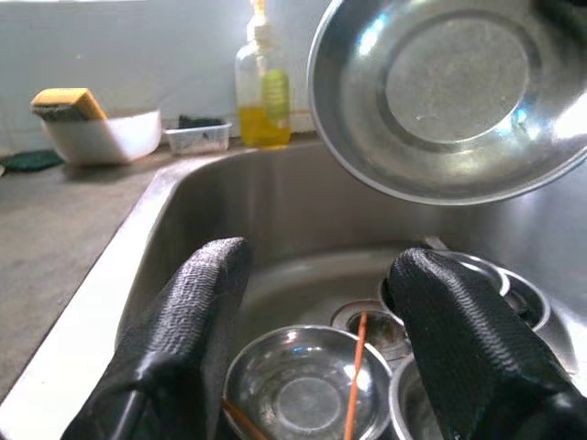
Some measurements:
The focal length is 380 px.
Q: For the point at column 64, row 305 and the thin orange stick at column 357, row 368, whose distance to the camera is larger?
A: thin orange stick at column 357, row 368
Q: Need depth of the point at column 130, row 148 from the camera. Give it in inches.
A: 17.9
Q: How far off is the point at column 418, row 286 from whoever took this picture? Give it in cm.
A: 9.0
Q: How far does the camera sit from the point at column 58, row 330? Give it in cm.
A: 18.1
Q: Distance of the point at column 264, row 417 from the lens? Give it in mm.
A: 351
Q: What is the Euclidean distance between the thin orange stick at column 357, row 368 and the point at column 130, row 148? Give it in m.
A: 0.362
